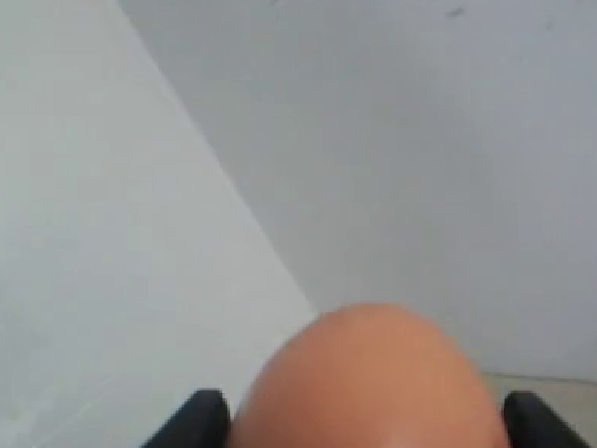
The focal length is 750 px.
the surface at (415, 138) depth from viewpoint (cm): 59.3
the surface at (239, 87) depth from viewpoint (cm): 75.2
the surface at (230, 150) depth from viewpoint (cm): 84.3
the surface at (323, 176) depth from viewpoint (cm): 72.8
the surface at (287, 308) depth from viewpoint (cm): 88.8
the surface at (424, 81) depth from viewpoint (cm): 55.0
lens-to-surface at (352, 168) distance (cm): 68.4
